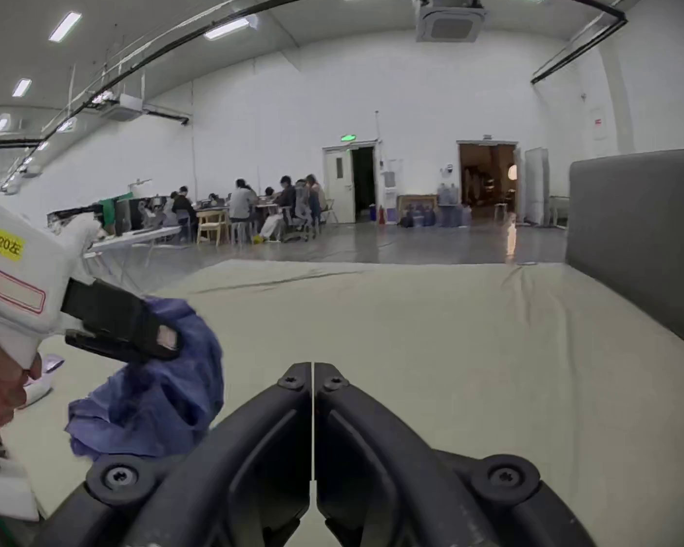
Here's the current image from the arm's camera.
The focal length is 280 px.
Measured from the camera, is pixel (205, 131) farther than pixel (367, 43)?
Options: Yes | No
Yes
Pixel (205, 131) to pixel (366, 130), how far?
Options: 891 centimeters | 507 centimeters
507 centimeters
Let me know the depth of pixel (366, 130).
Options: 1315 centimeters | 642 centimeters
642 centimeters
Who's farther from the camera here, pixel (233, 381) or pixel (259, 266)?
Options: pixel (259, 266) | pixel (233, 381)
pixel (259, 266)
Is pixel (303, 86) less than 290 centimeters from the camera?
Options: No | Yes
No
